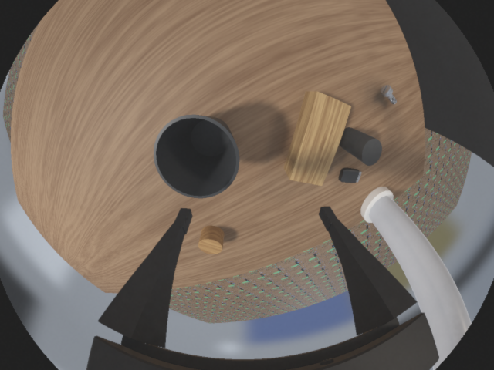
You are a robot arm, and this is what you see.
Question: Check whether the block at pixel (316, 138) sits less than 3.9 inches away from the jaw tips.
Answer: Nope.

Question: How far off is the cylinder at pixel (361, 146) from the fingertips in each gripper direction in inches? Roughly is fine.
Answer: Shift 5 inches right, 2 inches up and 3 inches forward.

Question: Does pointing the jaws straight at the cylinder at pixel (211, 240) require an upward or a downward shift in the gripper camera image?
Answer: Looks like down.

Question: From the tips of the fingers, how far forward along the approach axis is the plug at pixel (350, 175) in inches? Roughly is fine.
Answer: 5 inches or so.

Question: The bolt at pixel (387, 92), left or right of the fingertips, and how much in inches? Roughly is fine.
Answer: 8 inches right, roughly.

